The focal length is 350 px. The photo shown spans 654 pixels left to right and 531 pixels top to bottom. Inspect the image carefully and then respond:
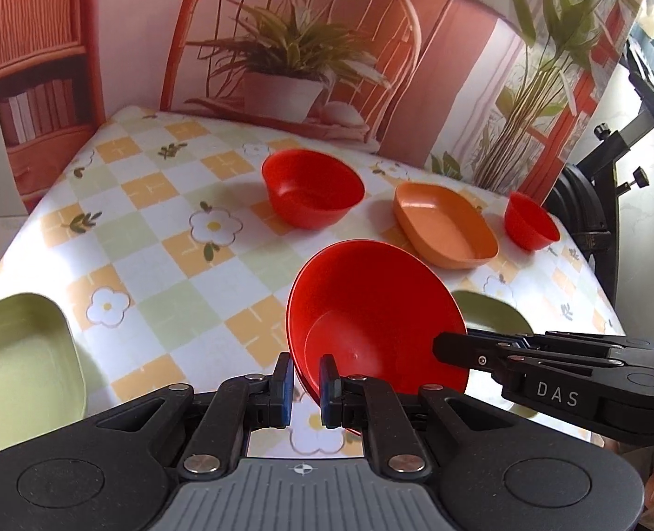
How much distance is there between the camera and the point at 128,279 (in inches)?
11.22

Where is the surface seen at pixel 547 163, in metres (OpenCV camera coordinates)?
(0.561, -0.261, 0.724)

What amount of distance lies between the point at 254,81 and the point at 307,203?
0.944ft

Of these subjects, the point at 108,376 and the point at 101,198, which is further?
the point at 101,198

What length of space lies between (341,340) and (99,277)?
235mm

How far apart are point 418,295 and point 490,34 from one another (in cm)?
58.2

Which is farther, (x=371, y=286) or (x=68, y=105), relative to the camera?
(x=68, y=105)

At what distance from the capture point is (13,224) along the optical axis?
31.15 inches

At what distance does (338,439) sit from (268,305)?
13.5 cm

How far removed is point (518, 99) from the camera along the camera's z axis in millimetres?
605

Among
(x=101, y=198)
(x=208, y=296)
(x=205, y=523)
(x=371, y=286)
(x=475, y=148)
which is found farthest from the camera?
(x=475, y=148)

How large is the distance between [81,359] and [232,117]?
19.57 inches

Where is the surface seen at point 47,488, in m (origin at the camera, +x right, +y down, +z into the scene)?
(-0.050, 0.040, 0.037)

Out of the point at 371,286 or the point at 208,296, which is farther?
the point at 208,296

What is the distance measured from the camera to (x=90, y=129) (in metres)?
0.505

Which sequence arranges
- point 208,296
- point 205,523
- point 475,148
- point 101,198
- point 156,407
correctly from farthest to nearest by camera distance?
point 475,148 → point 101,198 → point 208,296 → point 156,407 → point 205,523

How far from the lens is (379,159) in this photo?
569mm

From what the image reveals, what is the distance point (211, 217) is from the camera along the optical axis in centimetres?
36.5

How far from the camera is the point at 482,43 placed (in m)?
0.501

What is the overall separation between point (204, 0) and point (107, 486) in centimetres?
57.0

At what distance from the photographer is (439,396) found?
9.0 cm

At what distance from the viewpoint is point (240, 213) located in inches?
15.03

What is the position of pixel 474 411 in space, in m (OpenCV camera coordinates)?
(0.040, 0.038, 0.081)
